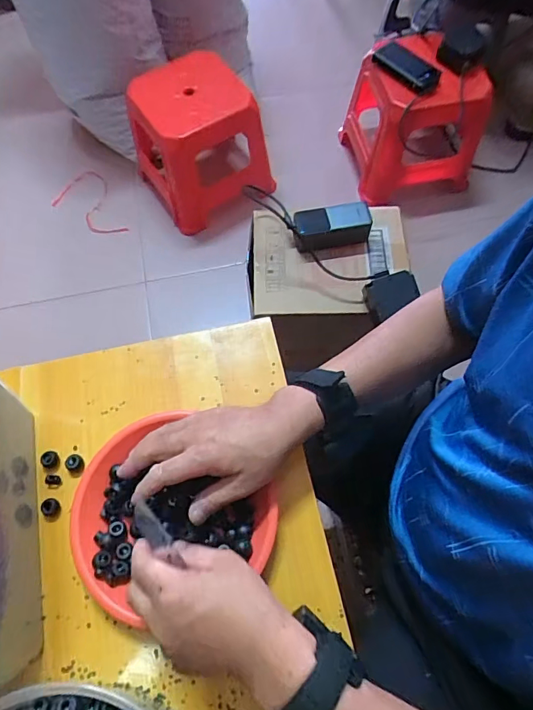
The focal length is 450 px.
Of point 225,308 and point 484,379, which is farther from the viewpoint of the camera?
point 225,308

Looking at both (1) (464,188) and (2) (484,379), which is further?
(1) (464,188)

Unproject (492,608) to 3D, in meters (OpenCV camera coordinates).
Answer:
(0.167, 0.187, 0.333)

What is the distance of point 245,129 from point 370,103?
360 mm

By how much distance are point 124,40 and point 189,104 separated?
196mm

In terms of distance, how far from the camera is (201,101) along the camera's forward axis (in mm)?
962

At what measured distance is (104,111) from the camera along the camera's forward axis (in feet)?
3.622

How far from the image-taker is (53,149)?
1.210m

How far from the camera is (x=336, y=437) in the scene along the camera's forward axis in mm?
449

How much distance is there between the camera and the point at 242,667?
316 mm

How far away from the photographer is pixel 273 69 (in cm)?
140.8

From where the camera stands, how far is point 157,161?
1.172 metres

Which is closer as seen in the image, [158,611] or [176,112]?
[158,611]

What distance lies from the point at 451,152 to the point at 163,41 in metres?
0.720

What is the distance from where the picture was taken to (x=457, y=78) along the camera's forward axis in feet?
3.022

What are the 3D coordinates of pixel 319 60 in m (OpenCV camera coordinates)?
(0.172, -0.950, 1.456)

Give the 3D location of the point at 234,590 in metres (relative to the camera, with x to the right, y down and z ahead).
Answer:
(-0.024, 0.176, 0.338)

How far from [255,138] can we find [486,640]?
1.025 m

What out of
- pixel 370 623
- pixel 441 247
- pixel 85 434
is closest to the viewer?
pixel 85 434

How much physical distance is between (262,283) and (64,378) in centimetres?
36.4

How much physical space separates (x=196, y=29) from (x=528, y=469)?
128.2 cm

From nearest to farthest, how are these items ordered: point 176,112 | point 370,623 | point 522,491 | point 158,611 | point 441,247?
point 522,491 < point 158,611 < point 370,623 < point 176,112 < point 441,247

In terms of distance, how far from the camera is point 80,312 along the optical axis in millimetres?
1130
